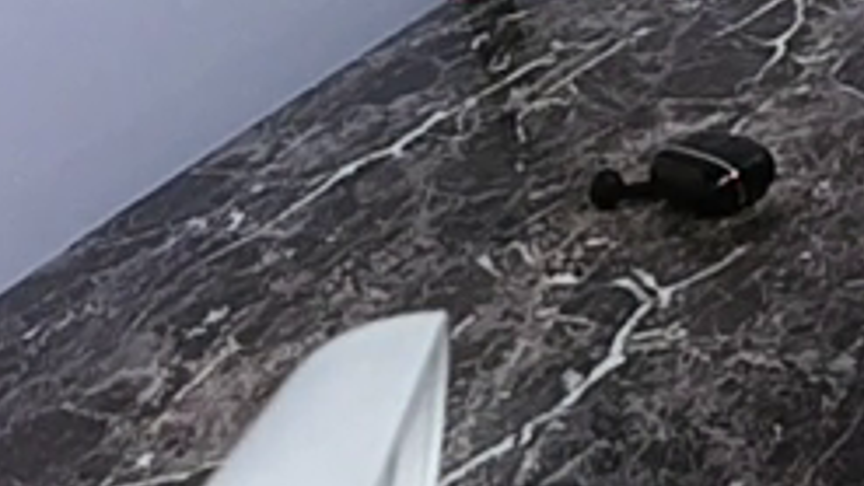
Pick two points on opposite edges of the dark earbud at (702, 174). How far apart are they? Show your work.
True size ~ 8.2 cm
Opposite edges: (596, 174), (774, 174)
Apparent size = 774 - 596 = 178 px
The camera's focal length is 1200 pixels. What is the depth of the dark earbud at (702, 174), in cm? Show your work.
Distance from the camera = focal length * true size / apparent size = 1200 * 8.2 / 178 = 55.3 cm
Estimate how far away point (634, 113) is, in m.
0.636
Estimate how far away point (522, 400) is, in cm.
42.2
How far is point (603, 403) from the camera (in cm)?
40.8
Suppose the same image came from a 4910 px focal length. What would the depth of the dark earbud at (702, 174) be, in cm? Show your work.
Distance from the camera = focal length * true size / apparent size = 4910 * 8.2 / 178 = 226.2 cm
